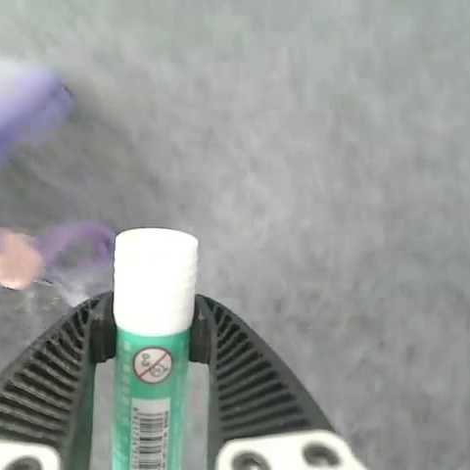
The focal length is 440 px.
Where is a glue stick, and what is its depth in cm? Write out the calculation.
Pixel: (156, 285)
Edge pixels: (116, 348), (188, 350)
Span in pixels = sqrt((188 - 116)^2 + (350 - 348)^2) = 72 px
True span ≈ 1.9 cm
Distance = focal length * true span / span in pixels = 440 * 1.9 / 72 = 11.6 cm
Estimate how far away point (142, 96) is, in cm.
27.8
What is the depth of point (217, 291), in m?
0.253
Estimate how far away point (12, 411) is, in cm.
8.4
